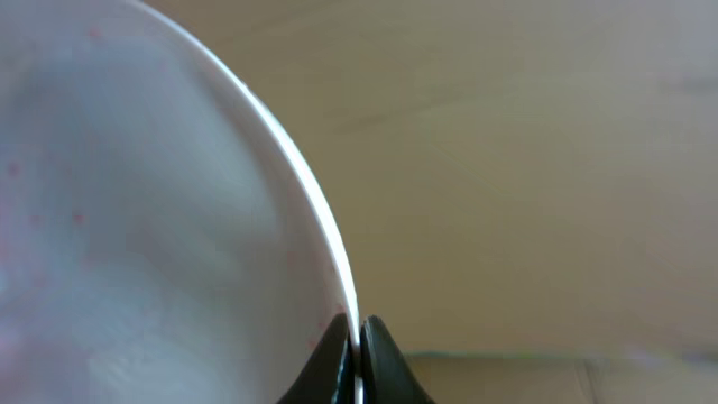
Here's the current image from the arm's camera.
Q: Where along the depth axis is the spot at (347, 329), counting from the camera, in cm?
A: About 8.2 cm.
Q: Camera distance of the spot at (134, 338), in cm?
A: The spot at (134, 338) sits about 12.1 cm away.
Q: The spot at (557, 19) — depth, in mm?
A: Estimated at 349 mm.
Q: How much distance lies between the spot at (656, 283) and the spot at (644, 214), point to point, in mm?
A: Around 150 mm.
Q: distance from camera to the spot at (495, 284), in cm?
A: It's about 63.0 cm away.
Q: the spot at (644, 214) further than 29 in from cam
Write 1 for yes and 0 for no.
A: 0
